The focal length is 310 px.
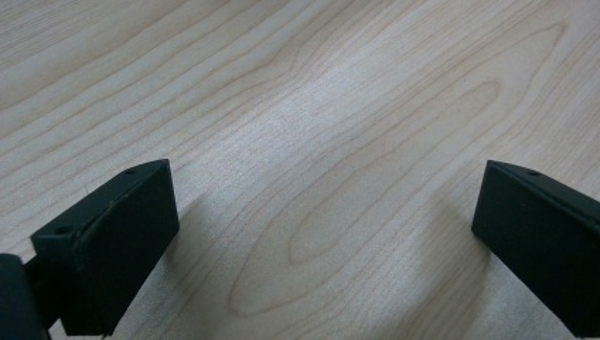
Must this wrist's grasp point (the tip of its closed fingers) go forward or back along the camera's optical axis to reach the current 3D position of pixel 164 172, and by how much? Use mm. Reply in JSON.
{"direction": "back", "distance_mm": 26}

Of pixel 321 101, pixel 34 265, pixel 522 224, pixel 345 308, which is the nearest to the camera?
pixel 34 265

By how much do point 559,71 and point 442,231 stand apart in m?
0.12

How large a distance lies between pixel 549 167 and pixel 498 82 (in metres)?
0.05

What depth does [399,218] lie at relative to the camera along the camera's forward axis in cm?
13.4

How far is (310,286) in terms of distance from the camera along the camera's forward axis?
0.12 meters

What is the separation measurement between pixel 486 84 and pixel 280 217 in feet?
0.44

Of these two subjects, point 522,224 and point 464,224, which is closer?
point 522,224

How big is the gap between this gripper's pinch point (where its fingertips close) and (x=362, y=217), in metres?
0.03

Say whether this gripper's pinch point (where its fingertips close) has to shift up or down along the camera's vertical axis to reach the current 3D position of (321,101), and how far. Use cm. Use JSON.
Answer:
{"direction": "up", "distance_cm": 3.8}

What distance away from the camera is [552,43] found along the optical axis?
18.0 centimetres

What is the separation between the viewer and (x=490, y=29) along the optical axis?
0.605 feet

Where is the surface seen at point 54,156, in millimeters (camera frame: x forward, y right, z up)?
(144, -116, 7)

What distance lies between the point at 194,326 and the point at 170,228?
49mm

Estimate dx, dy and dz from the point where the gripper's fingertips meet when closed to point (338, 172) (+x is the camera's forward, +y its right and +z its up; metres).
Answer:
(0.032, 0.008, 0.001)

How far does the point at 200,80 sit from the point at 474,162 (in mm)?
146

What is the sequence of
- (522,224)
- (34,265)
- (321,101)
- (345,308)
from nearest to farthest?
(34,265) < (522,224) < (345,308) < (321,101)

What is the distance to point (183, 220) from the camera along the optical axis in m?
0.13

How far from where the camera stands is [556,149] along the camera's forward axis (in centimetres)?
15.0

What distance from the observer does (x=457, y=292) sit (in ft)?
0.40

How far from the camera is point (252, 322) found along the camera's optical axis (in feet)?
0.38

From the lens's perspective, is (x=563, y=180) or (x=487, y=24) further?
(x=487, y=24)

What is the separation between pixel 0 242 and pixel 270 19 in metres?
0.17

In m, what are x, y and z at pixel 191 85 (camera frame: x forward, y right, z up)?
(0.163, -0.058, 0.045)

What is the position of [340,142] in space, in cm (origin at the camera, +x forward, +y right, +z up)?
(15.0, 2.0, 1.4)

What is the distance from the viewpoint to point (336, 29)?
18.0 cm

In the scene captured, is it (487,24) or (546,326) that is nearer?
(546,326)
